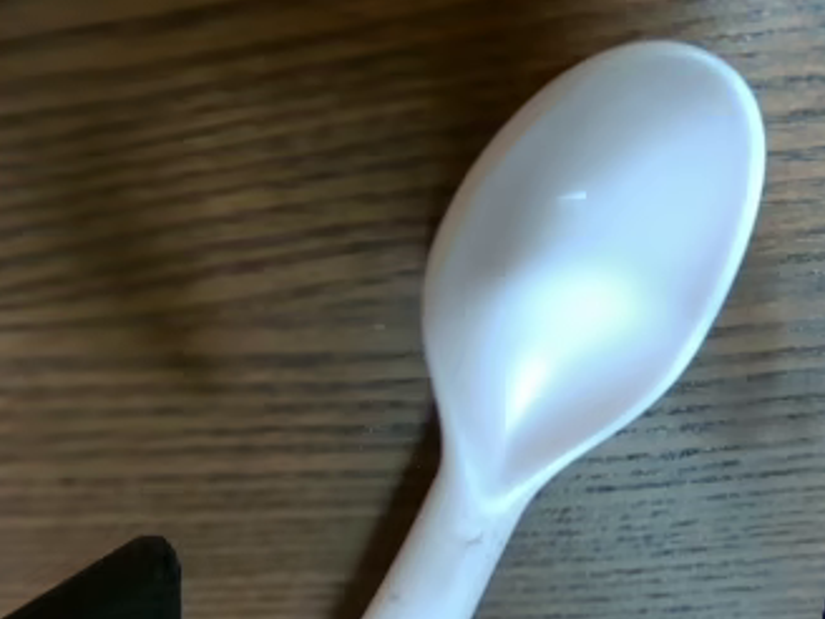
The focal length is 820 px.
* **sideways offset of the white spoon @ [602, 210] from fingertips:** Right by 1 centimeter.
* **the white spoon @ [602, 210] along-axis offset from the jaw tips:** 1 centimeter.
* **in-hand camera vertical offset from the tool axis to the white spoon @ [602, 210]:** Up by 4 centimeters.
